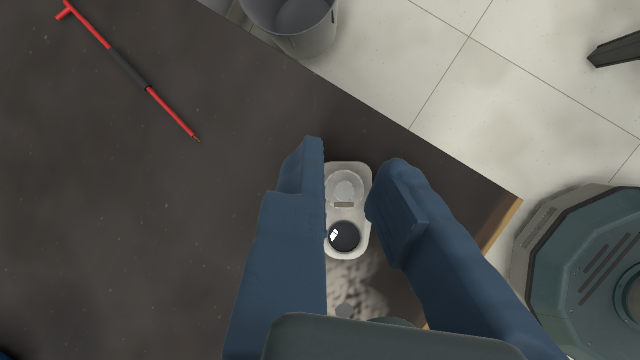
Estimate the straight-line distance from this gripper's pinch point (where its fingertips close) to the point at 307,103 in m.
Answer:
0.05

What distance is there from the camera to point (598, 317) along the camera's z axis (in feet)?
2.39

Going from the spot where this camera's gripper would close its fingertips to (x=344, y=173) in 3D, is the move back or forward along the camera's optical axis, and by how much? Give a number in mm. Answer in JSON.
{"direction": "forward", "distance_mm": 23}

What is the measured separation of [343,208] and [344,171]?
23mm

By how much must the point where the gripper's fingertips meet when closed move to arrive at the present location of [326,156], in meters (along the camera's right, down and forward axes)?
(0.006, -0.008, 0.034)

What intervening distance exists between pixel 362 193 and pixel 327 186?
22 millimetres

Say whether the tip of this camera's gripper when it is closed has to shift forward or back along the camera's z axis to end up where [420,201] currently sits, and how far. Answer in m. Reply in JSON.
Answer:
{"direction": "back", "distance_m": 0.034}

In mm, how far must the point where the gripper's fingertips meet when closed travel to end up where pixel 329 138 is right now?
38

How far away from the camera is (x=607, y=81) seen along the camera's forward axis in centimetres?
83.4

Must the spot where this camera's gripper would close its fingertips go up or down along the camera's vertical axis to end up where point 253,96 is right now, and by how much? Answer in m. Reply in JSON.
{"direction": "up", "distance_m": 0.047}

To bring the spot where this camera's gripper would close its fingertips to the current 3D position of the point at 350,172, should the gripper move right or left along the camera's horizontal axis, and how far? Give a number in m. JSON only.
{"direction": "right", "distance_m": 0.020}

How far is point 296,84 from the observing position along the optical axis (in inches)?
7.10

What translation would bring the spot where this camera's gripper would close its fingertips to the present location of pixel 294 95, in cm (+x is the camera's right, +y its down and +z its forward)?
(-1.5, -4.6, 3.1)

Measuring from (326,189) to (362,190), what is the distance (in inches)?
0.87

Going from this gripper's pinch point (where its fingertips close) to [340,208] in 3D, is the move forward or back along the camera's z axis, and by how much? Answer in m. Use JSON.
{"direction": "forward", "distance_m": 0.026}

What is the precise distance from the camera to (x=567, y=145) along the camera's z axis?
867mm

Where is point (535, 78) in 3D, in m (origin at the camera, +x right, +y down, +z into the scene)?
(0.646, -0.304, 0.852)

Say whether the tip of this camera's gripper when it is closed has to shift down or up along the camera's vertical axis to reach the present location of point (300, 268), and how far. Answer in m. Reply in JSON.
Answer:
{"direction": "down", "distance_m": 0.029}

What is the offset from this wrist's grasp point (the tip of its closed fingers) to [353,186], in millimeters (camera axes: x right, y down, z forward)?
(22, 11, 20)

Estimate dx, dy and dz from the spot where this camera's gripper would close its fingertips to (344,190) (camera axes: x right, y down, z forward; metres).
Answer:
(0.016, 0.014, 0.020)
